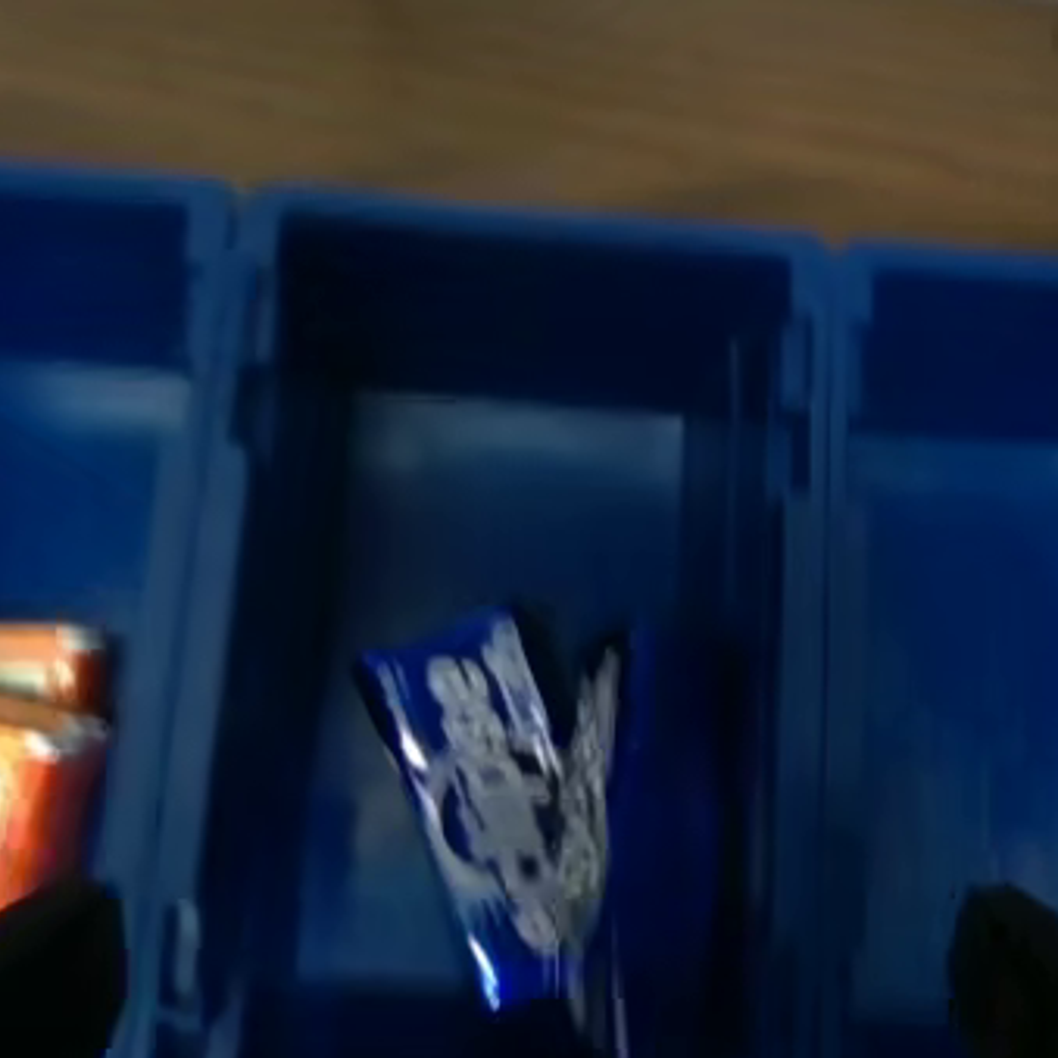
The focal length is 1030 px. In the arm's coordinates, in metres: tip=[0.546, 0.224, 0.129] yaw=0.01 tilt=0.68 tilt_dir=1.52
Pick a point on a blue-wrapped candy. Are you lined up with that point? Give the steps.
Blue-wrapped candy: at (504, 794)
Going straight down, the gripper lands at: (525, 818)
Gap right in the picture ≈ -0.005 m
Gap up in the picture ≈ 0.004 m
Picture right, in the arm's axes = (cos(yaw), sin(yaw)) = (cos(0.01), sin(0.01)) = (1.000, 0.010)
Picture up, in the arm's axes = (-sin(yaw), cos(yaw)) = (-0.010, 1.000)
Move = gap right × picture right + gap up × picture up = -0.005 × (1.000, 0.010) + 0.004 × (-0.010, 1.000) = (-0.005, 0.004) m
Goal = tip + move = (0.546, 0.224) + (-0.005, 0.004) = (0.541, 0.228) m
Length of the move = √((-0.005)² + 0.004²) = 0.006 m
Lined up (within 0.02 m)? 0.006 < 0.02, so yes
